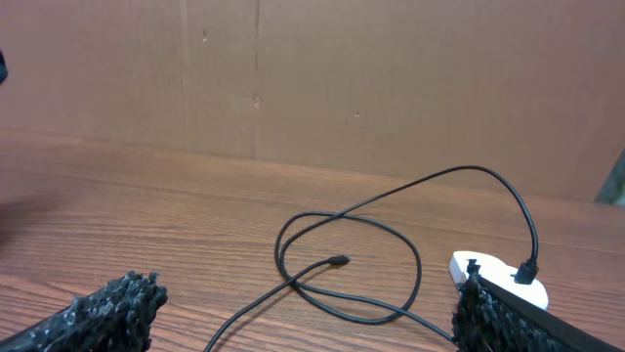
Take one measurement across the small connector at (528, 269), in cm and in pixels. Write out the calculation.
True span ≈ 2.4 cm
Opposite edges: (520, 284), (533, 261)
Span in pixels = √((533 − 520)² + (284 − 261)²) = 26 px
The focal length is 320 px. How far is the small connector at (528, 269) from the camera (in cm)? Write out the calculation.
Distance = focal length × true span / span in pixels = 320 × 2.4 / 26 = 29.5 cm
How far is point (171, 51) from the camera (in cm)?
59.1
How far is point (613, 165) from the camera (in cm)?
56.8
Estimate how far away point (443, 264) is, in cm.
39.6
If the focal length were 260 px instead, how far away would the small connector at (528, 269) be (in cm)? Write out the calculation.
Distance = focal length × true span / span in pixels = 260 × 2.4 / 26 = 24.0 cm
